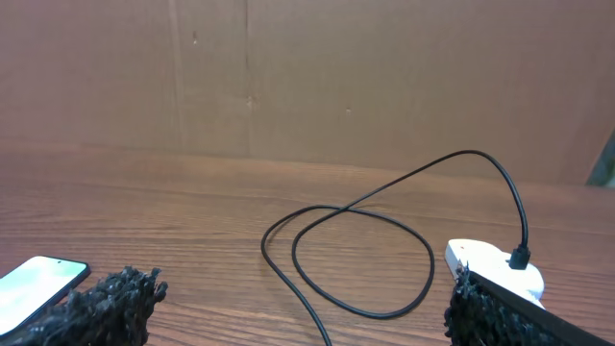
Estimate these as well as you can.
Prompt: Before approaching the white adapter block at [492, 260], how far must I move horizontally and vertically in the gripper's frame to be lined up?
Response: 181 mm right; 132 mm down

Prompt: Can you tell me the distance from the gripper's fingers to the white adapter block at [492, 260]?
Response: 279 mm

